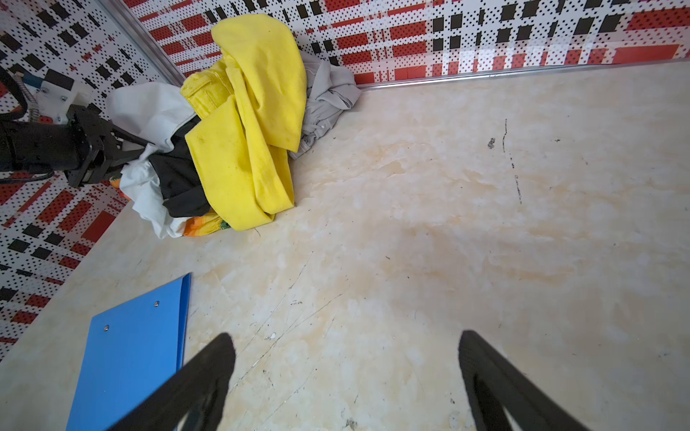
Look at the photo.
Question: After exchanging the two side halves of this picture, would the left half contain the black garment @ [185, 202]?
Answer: No

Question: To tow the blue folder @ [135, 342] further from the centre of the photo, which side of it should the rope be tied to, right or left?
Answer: Left

